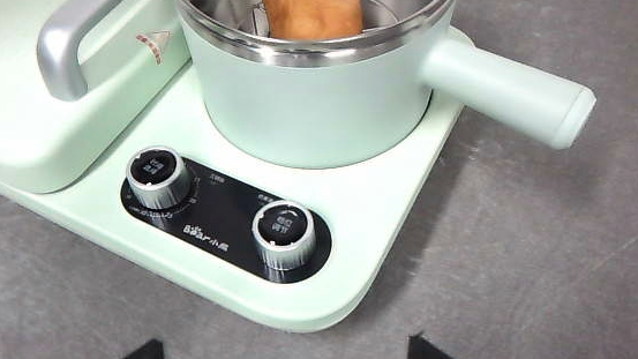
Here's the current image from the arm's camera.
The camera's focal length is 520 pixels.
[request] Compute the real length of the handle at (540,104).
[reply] 8.2 centimeters.
